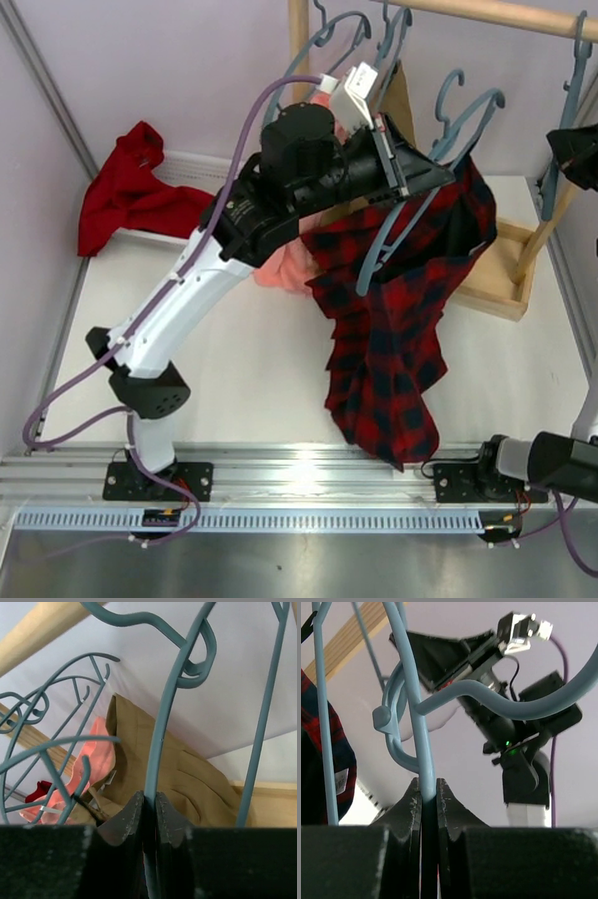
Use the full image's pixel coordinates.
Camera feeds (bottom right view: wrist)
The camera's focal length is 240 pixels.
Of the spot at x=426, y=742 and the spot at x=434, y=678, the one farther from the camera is the spot at x=434, y=678.
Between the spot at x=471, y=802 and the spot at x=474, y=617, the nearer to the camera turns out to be the spot at x=474, y=617.
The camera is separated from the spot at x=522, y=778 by 34 centimeters.
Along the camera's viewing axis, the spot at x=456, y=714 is 64 centimeters out.
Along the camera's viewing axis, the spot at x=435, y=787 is 11 centimeters out.
